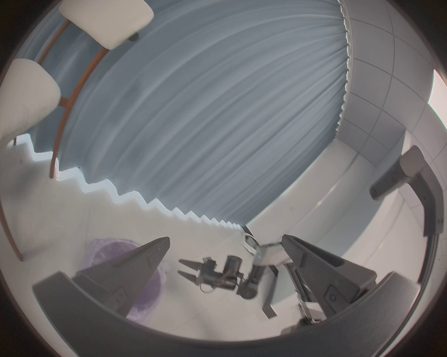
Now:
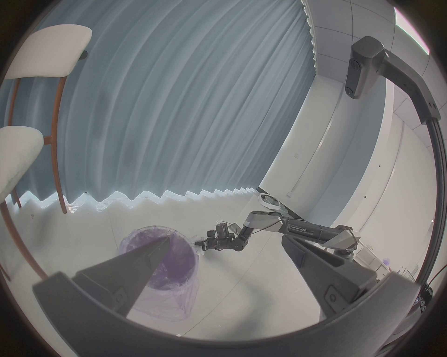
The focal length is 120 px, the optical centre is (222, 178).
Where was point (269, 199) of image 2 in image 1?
[252, 242]
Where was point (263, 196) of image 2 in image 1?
[247, 237]
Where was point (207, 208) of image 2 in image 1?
[189, 232]
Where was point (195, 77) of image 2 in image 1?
[228, 106]
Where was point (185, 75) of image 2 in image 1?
[219, 101]
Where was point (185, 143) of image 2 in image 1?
[193, 163]
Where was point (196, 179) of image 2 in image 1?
[189, 199]
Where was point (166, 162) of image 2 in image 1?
[168, 174]
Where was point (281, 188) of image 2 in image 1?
[267, 234]
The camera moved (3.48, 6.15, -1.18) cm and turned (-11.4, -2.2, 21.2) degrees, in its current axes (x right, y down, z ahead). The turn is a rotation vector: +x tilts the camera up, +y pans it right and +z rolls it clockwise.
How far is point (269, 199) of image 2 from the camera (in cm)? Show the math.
In image 1: (252, 242)
Lens distortion: too large to triangulate
Depth ≈ 194.1 cm
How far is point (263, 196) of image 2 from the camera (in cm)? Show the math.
In image 1: (247, 237)
Lens distortion: small
With the camera's turn undone = (247, 237) rotated by (11.4, 2.2, -21.2) degrees = (264, 198)
Parallax in y = 198 - 196 = 2 px, too small to triangulate
Depth ≈ 197.0 cm
